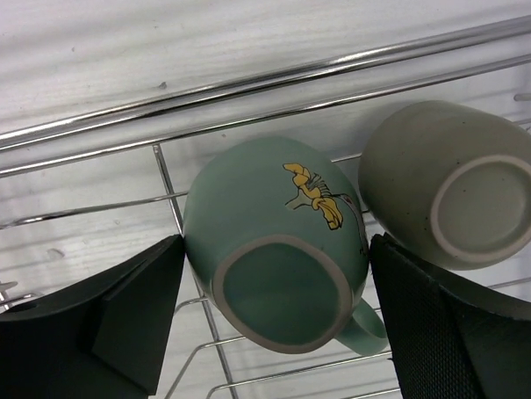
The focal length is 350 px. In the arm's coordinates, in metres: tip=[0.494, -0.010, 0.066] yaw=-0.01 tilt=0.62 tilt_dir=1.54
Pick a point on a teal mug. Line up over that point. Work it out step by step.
Teal mug: pixel (274, 228)
Where the gripper would land: (274, 235)
Error right in the picture: about 0.000 m
Error up in the picture: about 0.016 m
Picture right, in the arm's axes = (cos(yaw), sin(yaw)) = (cos(-0.01), sin(-0.01)) = (1.000, -0.010)
Picture up, in the arm's axes = (-sin(yaw), cos(yaw)) = (0.010, 1.000)
Move = error right * picture right + error up * picture up = 0.000 * (1.000, -0.010) + 0.016 * (0.010, 1.000) = (0.000, 0.016) m
New position = tip + move = (0.494, -0.010) + (0.000, 0.016) = (0.494, 0.006) m
Length of the move = sqrt(0.000^2 + 0.016^2) = 0.016 m
Lined up to begin with (within 0.02 m)? 0.016 < 0.02, so yes
